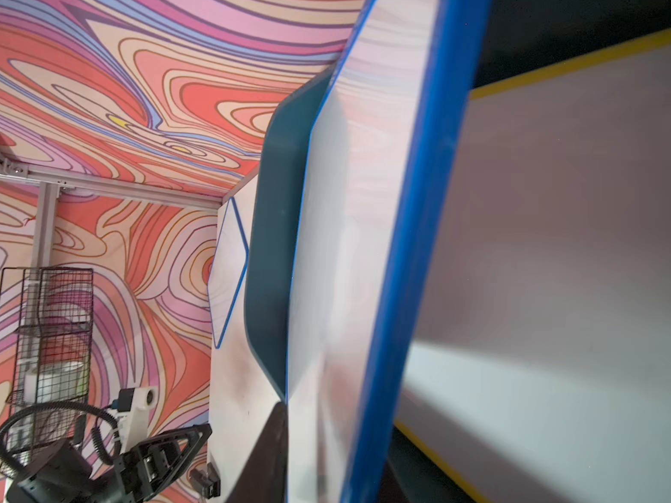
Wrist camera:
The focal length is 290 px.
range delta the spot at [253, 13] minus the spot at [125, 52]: -4.6 cm.
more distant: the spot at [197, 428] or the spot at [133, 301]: The spot at [133, 301].
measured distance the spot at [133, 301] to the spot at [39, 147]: 36.3 cm.
